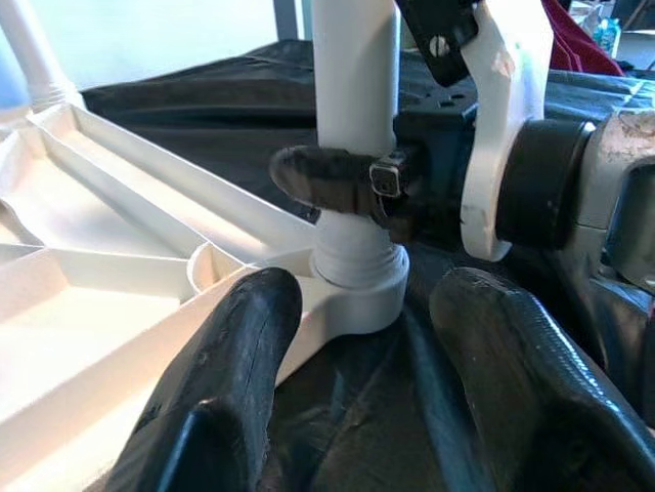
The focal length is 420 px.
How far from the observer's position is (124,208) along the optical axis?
30.3 centimetres

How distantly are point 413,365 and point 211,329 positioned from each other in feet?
0.511

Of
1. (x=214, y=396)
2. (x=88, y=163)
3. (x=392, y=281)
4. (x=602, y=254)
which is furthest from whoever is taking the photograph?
(x=88, y=163)

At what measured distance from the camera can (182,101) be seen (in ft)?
1.700

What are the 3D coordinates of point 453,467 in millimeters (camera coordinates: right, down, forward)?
(49, 91, 169)

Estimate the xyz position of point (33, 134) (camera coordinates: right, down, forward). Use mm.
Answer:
(-283, -101, 393)

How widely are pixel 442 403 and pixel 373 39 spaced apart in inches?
6.07

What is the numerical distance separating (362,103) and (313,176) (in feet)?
0.115

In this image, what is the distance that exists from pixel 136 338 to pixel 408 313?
0.138m

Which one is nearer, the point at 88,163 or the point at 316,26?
the point at 316,26

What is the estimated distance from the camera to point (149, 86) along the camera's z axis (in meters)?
0.550

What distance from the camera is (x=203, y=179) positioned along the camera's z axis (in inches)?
11.82

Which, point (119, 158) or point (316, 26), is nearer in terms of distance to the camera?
point (316, 26)

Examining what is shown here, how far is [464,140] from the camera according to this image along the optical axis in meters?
0.144

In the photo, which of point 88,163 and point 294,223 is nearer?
point 294,223

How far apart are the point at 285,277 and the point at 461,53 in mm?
91

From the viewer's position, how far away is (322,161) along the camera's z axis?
0.170 meters

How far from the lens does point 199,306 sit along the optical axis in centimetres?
17.9

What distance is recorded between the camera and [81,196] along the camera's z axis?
13.10 inches

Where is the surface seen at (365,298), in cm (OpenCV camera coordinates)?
(1.6, 2.8, 20.6)

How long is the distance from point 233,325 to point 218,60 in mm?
750

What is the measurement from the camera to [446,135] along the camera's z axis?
147mm

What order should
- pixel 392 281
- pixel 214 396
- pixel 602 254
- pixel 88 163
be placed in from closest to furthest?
pixel 214 396
pixel 602 254
pixel 392 281
pixel 88 163
